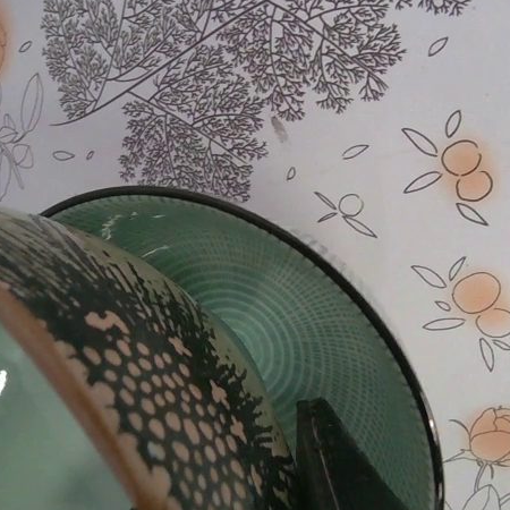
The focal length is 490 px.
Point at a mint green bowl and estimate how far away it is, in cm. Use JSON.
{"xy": [314, 334], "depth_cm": 14.9}
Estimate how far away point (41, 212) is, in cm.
17.8
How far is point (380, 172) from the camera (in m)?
0.14
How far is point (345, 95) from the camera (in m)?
0.13
